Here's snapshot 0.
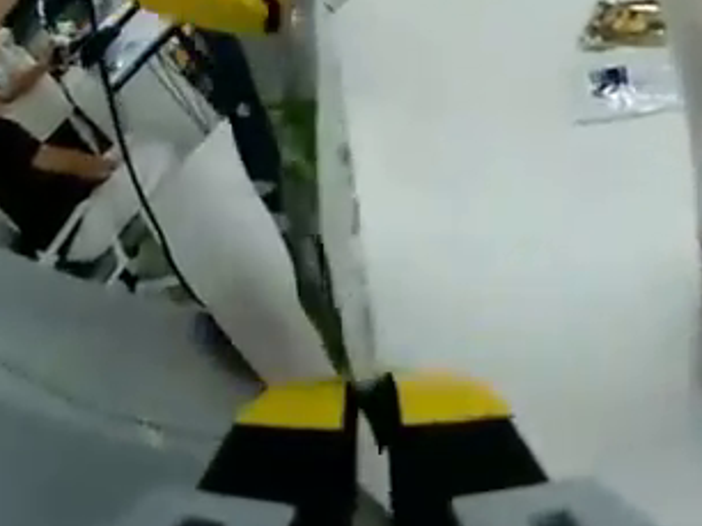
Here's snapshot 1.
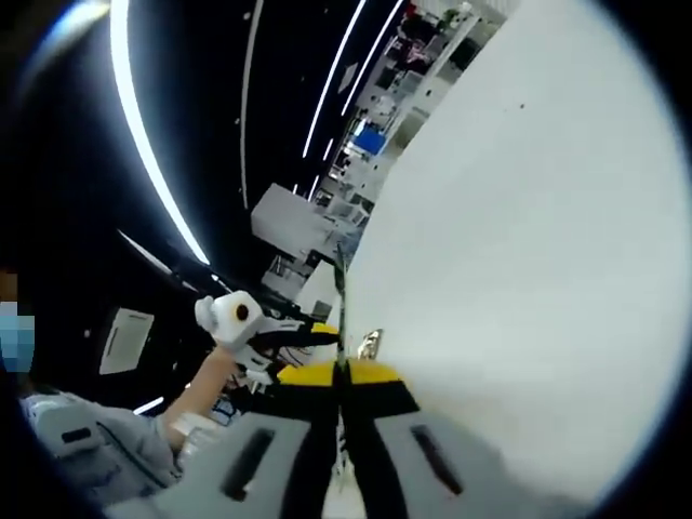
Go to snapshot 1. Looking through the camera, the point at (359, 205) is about 342.7 cm away.
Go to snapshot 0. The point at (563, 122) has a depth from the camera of 24.0 cm.
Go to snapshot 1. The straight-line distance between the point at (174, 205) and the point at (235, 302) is 252.8 cm.
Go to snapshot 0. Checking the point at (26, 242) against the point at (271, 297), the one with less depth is the point at (271, 297).
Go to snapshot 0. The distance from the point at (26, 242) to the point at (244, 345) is 147.8 cm.
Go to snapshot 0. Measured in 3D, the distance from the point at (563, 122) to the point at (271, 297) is 19.8 cm.
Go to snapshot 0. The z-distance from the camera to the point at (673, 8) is 7.4 cm.
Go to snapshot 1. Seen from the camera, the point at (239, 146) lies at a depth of 301.4 cm.
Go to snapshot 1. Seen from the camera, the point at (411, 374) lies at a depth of 20.1 cm.
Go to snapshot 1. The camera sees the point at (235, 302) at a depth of 27.4 cm.
